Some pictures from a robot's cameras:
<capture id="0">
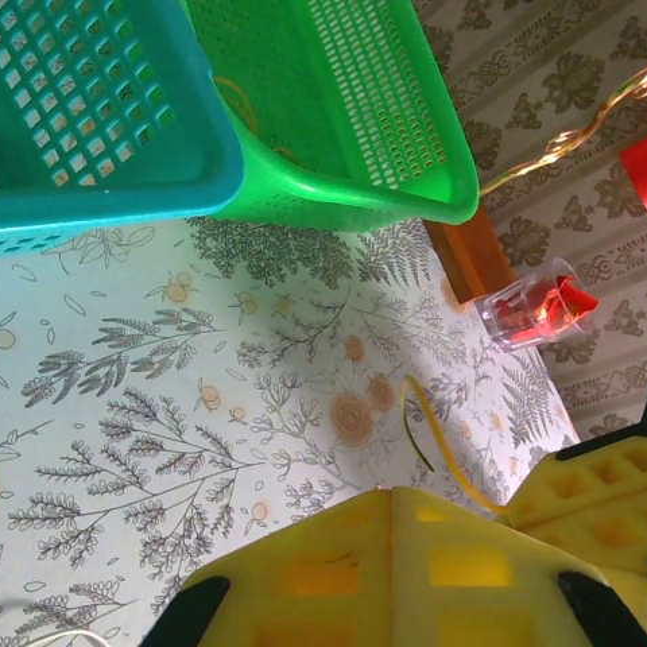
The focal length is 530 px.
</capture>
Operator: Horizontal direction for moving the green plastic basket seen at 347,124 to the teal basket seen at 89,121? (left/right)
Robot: left
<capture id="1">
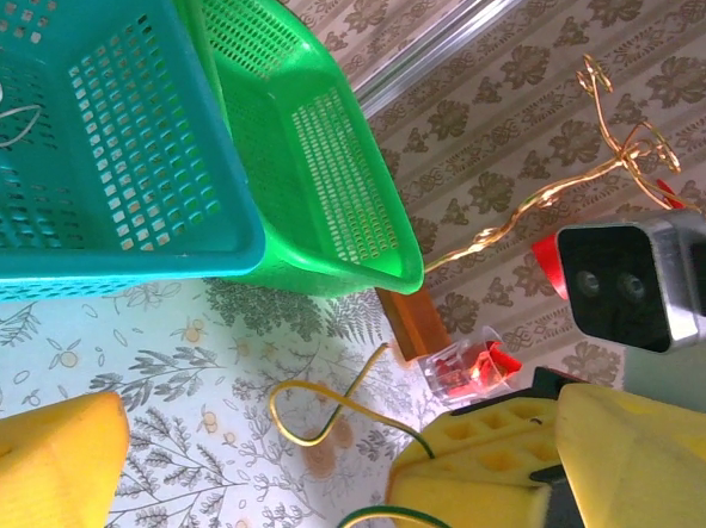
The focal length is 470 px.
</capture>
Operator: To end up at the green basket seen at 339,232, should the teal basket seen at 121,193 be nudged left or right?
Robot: right
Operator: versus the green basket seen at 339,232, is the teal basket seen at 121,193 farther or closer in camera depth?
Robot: closer
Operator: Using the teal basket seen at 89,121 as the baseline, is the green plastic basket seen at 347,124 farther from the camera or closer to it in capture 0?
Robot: farther
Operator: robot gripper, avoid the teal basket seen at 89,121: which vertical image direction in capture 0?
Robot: down
